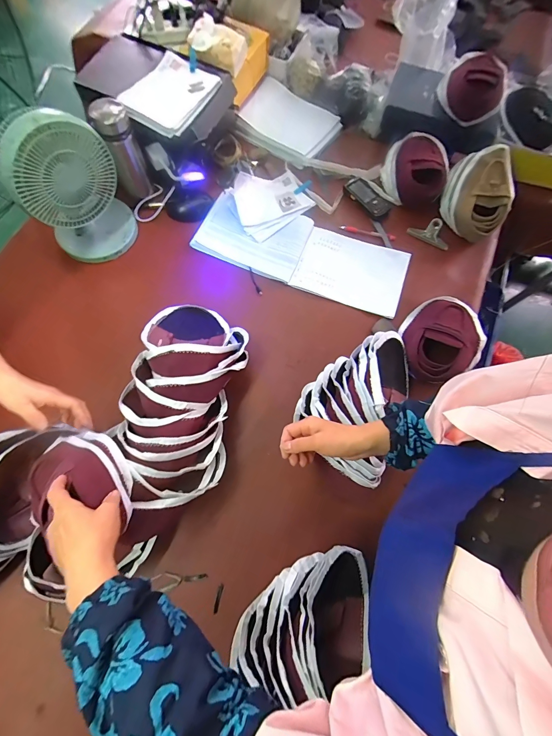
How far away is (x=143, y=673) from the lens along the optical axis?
0.280 metres

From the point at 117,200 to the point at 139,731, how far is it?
102.6 cm

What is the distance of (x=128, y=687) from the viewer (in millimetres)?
274

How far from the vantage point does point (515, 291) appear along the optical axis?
6.311ft

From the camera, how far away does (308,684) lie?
451mm

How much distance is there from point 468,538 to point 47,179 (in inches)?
35.10

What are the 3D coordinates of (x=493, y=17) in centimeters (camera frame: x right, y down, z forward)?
(94.4, -151.9, 133.4)

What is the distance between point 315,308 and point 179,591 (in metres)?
0.695

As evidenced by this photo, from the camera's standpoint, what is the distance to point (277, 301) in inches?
32.15

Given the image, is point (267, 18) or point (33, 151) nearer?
point (33, 151)

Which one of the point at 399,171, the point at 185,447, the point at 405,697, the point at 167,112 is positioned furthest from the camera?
the point at 399,171

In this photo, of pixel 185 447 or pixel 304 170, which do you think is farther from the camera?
pixel 304 170

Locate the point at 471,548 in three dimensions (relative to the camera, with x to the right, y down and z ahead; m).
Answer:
(0.145, 0.134, 0.228)

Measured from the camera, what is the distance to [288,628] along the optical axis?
493mm

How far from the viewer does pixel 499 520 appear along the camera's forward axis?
22.2 centimetres

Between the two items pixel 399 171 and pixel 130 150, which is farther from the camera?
pixel 399 171

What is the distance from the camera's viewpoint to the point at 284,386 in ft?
2.551

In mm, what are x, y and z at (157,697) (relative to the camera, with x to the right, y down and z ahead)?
(-104, 289, 271)

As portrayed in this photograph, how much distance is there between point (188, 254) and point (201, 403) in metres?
0.488

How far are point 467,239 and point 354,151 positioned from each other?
535mm

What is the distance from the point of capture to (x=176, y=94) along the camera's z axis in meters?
0.791

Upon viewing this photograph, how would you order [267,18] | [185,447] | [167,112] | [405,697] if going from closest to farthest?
1. [405,697]
2. [185,447]
3. [167,112]
4. [267,18]

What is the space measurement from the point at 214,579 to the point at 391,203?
3.565 ft
